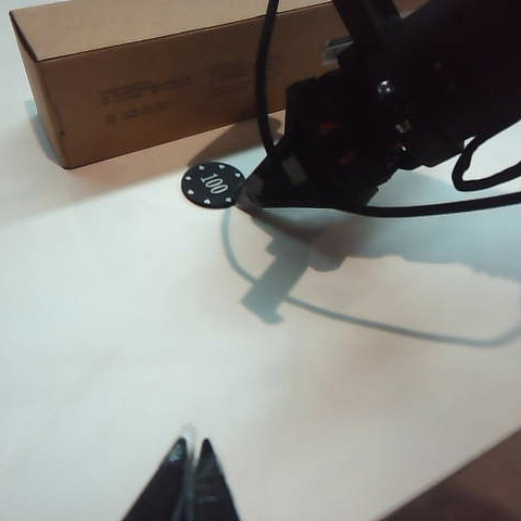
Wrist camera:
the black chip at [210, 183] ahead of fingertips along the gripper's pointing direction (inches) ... 8
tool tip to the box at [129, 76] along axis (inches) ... 9
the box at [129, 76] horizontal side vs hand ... left
